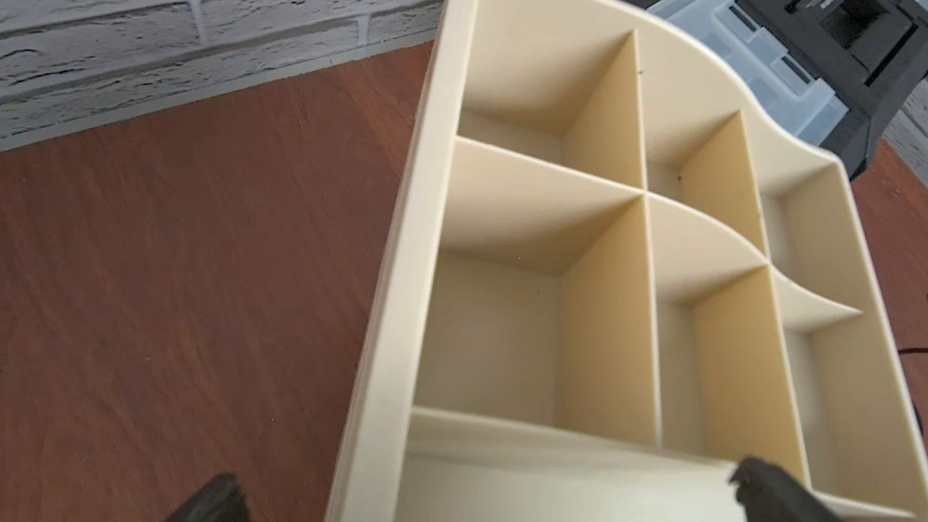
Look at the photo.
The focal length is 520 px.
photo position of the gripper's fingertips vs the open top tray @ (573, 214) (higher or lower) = lower
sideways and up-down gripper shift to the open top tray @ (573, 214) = right by 2.3cm / up by 1.0cm
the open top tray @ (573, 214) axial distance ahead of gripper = 7.9cm
